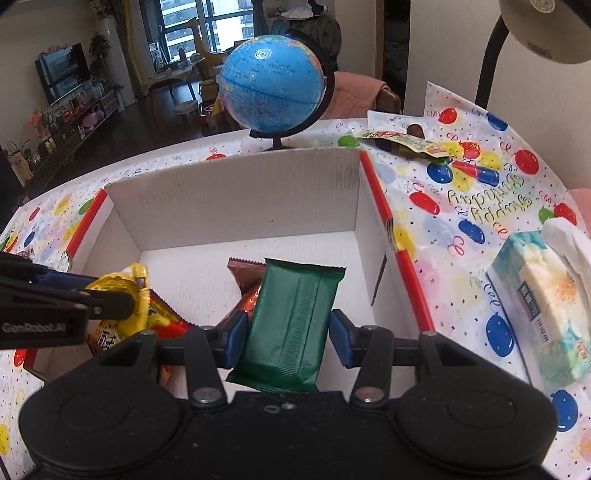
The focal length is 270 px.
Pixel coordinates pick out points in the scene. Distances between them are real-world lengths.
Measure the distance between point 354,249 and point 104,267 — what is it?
0.883 ft

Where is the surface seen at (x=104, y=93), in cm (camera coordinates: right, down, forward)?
(-275.8, -234.0, 287.7)

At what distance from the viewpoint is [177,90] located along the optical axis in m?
3.309

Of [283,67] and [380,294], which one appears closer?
[380,294]

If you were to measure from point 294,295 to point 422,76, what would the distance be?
100.4cm

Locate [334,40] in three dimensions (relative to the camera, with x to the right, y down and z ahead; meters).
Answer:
(0.294, -1.428, 1.441)

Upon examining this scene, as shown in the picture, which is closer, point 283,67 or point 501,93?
point 283,67

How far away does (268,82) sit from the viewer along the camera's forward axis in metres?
0.262

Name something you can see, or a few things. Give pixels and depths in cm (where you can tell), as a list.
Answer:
- green bar (292, 325): 13.4 cm
- blue globe (272, 83): 26.2 cm
- balloon-print cloth (462, 206): 31.8 cm
- tissue pack (543, 295)

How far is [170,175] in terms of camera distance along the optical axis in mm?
247

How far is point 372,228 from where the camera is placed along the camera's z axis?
8.73 inches

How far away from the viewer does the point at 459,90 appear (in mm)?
597

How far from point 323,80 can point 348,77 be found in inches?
17.81

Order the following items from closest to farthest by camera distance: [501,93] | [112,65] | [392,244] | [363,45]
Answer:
[392,244] → [501,93] → [363,45] → [112,65]

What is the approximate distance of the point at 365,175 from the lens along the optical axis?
222 mm

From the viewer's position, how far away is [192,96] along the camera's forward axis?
9.194ft

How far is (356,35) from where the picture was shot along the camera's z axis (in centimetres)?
143.6
